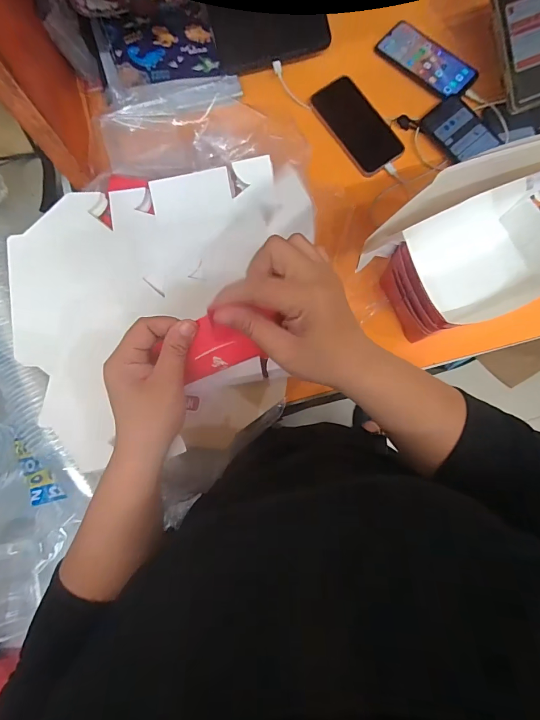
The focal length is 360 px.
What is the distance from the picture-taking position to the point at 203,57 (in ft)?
1.834

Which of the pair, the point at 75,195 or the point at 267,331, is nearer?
the point at 267,331

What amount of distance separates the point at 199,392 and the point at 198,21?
58.5 centimetres

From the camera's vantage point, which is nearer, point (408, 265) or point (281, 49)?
point (408, 265)

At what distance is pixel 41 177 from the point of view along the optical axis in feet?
1.848

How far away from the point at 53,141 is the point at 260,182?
0.261 metres

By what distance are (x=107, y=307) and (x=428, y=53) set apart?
2.128 feet

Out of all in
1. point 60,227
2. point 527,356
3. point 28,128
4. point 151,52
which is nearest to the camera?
point 28,128

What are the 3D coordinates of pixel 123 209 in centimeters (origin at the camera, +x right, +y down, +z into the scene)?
(-20.4, -20.9, 49.6)

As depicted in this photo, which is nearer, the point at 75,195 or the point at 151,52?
the point at 75,195

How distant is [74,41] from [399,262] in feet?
1.847

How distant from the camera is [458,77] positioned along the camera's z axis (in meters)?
0.578

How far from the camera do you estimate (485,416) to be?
31.6 centimetres

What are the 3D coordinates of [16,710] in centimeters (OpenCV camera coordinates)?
(-19.7, 27.2, 27.7)

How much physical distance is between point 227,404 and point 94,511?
0.683 ft

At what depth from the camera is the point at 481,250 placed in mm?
528

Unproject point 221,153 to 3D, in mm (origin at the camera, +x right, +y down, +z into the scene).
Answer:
(-66, -282, 489)

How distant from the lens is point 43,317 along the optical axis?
0.441 metres

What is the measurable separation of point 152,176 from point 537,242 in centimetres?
51.9

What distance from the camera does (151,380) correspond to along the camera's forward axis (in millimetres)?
282

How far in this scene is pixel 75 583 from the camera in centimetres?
29.1

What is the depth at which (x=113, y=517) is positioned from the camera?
0.954ft

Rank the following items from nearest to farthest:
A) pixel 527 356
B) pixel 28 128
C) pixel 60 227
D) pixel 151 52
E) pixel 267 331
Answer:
pixel 267 331, pixel 28 128, pixel 60 227, pixel 151 52, pixel 527 356
